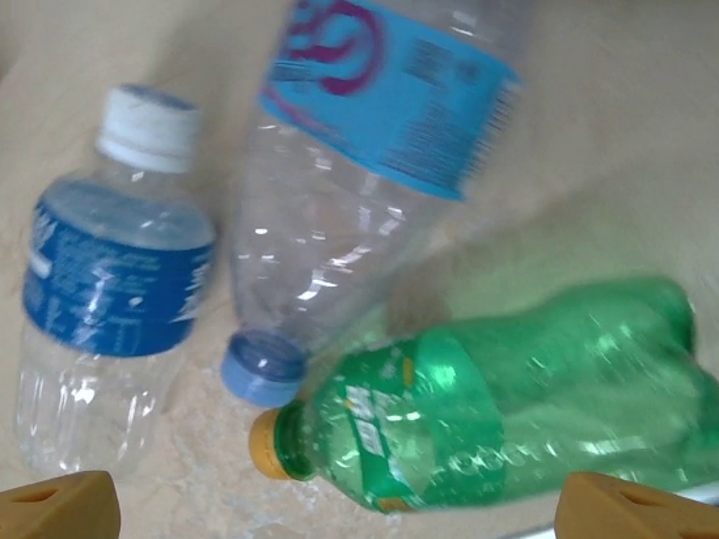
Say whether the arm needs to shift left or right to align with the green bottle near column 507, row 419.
Going by the photo, right.
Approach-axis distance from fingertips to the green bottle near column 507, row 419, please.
Approx. 4.7 cm.
